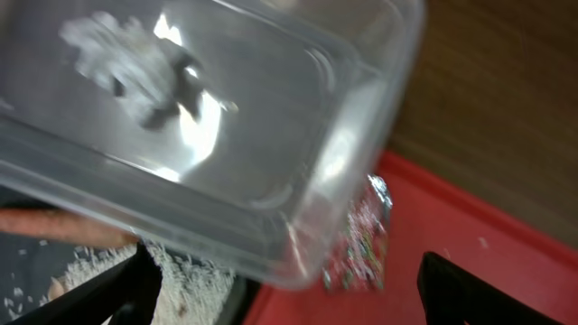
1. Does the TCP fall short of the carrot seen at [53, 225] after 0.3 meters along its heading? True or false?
false
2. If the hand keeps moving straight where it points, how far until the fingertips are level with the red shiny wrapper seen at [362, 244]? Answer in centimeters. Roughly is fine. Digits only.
13
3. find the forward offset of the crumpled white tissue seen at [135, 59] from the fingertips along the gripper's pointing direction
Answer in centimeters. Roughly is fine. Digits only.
19
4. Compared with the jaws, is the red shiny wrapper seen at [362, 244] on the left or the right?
right
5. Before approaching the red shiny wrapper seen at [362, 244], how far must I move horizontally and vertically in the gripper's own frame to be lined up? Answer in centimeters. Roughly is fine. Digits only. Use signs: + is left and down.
(-7, 11)
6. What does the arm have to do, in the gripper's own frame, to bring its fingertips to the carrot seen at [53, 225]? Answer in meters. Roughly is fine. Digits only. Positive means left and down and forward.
(0.18, 0.07, 0.11)
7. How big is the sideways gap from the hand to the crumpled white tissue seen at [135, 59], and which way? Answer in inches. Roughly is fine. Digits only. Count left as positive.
5
